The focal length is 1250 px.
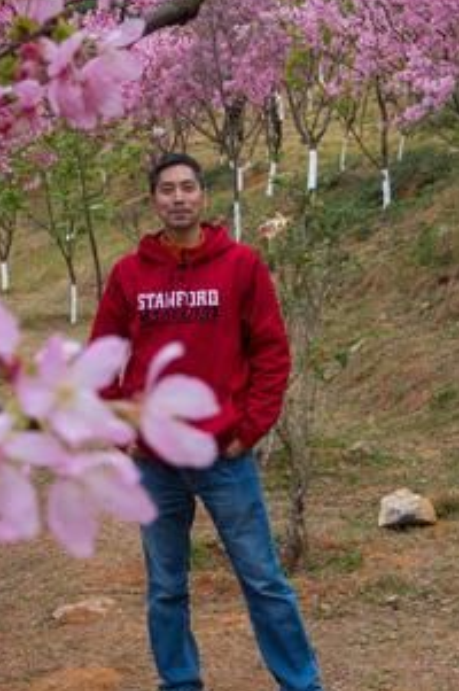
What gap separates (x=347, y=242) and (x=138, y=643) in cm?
1268

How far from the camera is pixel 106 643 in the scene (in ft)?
19.4

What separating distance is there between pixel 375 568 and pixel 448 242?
28.7ft

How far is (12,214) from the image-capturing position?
2055 centimetres

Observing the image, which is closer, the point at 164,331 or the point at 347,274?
the point at 164,331

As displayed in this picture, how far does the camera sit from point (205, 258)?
419 centimetres

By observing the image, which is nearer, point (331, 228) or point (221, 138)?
point (331, 228)

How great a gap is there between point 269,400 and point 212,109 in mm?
21988

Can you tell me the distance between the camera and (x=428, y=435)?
33.4 feet

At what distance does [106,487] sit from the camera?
3.35 feet

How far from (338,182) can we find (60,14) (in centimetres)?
2110

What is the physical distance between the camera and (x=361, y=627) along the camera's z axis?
605cm

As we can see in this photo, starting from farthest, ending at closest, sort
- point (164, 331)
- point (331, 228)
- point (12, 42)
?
point (331, 228) → point (164, 331) → point (12, 42)

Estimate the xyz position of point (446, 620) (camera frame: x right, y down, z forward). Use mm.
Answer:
(1064, 1356, 6154)

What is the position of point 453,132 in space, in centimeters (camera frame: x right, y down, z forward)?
(377, -360, 2147)

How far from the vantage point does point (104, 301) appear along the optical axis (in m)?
4.25

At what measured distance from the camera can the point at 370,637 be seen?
590 centimetres

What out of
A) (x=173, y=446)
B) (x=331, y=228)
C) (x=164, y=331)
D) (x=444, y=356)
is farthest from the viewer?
(x=444, y=356)

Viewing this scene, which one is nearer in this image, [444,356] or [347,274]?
[444,356]

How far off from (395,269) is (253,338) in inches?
451

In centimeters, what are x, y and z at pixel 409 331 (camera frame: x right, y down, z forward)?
(188, -14, 1320)

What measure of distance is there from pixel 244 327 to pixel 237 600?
2.63 meters

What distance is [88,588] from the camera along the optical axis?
6.88m
